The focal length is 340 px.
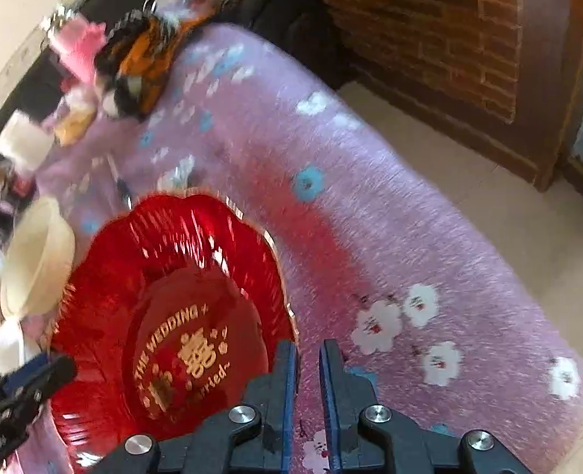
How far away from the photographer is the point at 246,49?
31.5cm

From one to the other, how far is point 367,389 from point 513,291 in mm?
101

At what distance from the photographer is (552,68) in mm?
479

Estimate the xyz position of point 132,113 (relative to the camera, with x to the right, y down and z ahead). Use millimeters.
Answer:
(-193, -152, 354)

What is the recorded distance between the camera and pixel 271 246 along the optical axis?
6.39 inches

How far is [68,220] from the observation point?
338 mm

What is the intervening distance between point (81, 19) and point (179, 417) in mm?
572

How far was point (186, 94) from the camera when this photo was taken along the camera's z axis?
0.322 m

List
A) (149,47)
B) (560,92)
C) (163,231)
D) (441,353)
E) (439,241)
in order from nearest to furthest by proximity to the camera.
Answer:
1. (441,353)
2. (439,241)
3. (163,231)
4. (149,47)
5. (560,92)

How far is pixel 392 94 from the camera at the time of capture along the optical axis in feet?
3.624

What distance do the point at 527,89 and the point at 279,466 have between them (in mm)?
871

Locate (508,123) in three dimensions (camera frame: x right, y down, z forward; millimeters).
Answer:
(588, -323, 737)

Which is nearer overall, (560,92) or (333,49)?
(560,92)

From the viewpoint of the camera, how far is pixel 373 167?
0.185m

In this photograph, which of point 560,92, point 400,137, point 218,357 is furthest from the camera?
point 400,137

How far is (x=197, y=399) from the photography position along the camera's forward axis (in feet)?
0.599

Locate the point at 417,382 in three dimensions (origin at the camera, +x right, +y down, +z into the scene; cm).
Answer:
(5.7, 6.6, 13.4)

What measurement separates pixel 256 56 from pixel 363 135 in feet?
0.552

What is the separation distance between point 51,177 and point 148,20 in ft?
0.942

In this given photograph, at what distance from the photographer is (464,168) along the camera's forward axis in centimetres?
95.5

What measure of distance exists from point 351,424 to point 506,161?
3.486ft

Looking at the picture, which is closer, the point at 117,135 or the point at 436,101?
the point at 117,135

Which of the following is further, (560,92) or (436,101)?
(436,101)
